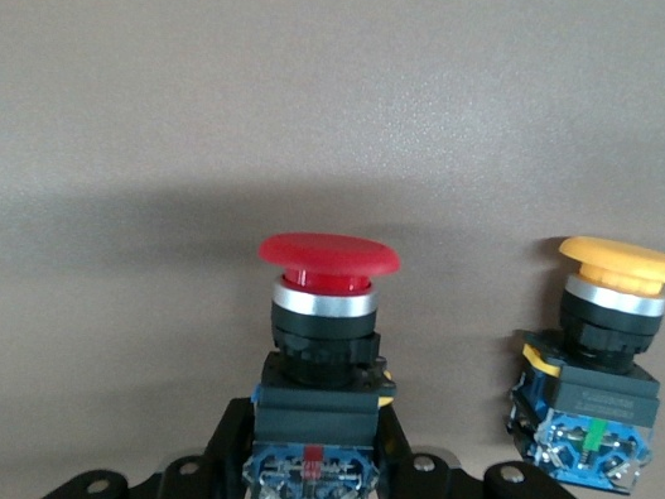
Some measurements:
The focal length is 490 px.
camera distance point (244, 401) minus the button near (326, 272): 4 cm
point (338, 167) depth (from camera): 17 cm
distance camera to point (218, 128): 17 cm
